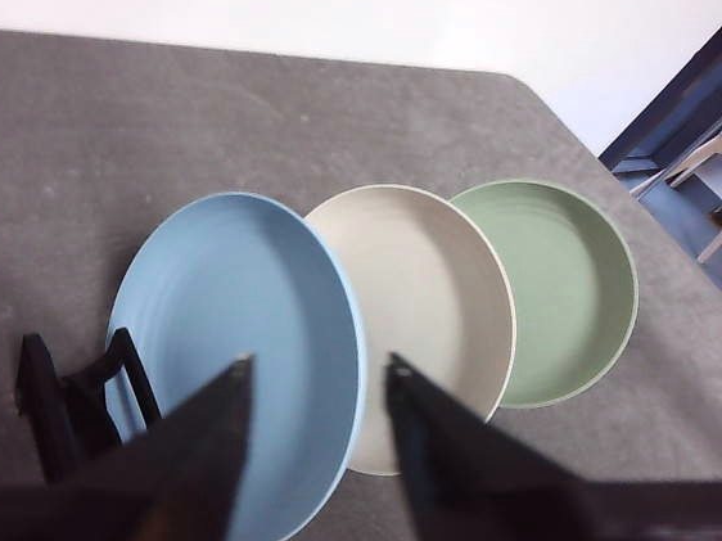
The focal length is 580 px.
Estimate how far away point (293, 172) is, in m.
0.644
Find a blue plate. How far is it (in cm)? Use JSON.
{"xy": [231, 279], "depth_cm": 36.3}
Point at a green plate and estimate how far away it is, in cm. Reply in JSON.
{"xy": [565, 257], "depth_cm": 50.2}
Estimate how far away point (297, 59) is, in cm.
80.4
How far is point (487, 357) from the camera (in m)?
0.366
